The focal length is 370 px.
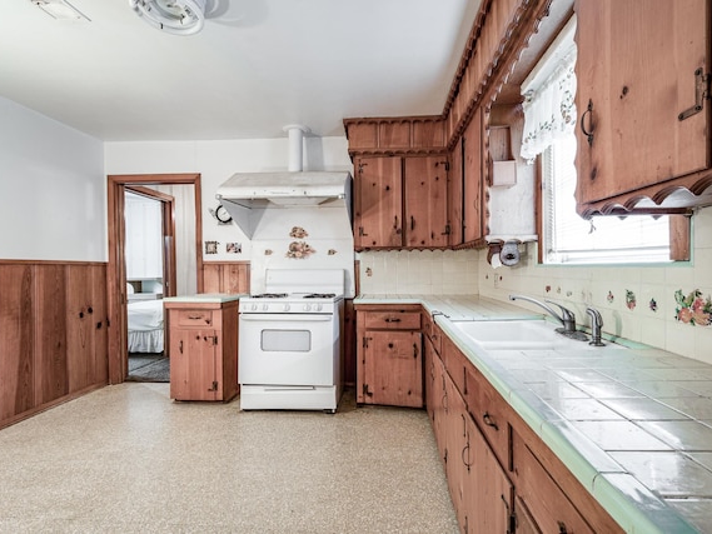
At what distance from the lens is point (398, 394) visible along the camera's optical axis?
2775 mm

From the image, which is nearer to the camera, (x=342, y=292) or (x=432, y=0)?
(x=432, y=0)

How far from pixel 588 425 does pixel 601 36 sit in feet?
2.95

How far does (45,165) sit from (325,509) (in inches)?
133

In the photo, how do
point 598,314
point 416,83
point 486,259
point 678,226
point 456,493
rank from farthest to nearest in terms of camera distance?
point 486,259 > point 416,83 > point 456,493 > point 598,314 > point 678,226

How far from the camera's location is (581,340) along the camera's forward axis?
1382 millimetres

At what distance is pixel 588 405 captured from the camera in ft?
2.45

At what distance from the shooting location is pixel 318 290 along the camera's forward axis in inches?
134

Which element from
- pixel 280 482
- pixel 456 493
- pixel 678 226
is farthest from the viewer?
pixel 280 482

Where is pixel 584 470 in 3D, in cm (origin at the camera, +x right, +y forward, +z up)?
(34, 53, -30)

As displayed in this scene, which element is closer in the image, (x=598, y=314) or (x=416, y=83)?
(x=598, y=314)

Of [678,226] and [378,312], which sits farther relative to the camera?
[378,312]

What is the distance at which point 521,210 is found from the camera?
7.07 feet

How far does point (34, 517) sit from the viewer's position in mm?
1720

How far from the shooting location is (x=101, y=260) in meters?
3.59

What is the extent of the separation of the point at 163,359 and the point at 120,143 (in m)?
2.53

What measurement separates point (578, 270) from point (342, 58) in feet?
5.81

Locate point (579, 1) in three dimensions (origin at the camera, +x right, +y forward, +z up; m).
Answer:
(0.61, 0.98, 0.72)

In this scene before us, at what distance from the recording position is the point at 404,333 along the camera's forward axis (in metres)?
2.77

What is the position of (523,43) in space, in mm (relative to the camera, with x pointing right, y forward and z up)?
(660, 1426, 881)

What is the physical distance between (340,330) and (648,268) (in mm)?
2424

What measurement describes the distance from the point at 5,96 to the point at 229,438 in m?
2.96

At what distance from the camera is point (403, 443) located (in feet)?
7.62
